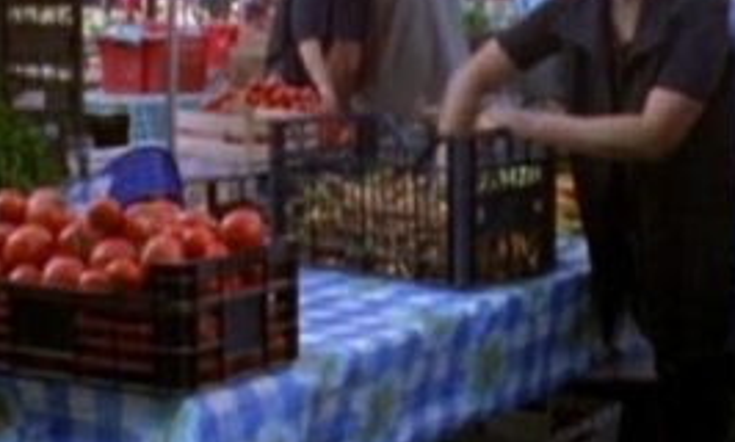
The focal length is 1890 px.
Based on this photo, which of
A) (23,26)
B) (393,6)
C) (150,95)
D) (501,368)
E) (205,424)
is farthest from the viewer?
(150,95)

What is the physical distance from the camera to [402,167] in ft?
15.4

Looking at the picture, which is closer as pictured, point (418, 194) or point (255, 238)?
point (255, 238)

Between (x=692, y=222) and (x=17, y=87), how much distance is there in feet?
8.61

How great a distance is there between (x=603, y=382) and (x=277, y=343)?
2.43 meters

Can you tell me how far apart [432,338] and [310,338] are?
33cm

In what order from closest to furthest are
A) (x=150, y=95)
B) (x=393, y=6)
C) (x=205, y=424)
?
(x=205, y=424) → (x=393, y=6) → (x=150, y=95)

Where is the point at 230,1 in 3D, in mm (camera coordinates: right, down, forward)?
(-2295, -3691, 31576)

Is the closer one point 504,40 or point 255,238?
point 255,238

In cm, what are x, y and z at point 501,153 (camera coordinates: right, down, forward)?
(33, -17, 463)

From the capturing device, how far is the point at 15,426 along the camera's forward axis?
3.70 metres

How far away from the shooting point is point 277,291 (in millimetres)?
3706

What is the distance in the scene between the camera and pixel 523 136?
180 inches

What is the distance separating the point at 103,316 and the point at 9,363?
0.26m

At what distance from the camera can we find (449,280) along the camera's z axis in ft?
14.9

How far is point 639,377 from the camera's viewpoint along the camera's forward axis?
5.96 m

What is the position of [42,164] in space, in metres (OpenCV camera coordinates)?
(-1.03, -0.18, 5.95)

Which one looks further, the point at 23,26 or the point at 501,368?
the point at 23,26

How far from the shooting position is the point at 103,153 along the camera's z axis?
886cm

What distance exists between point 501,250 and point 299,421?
1053 millimetres

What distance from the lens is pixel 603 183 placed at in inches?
190

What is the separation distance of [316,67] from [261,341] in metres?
4.17

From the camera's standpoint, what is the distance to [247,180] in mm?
5130
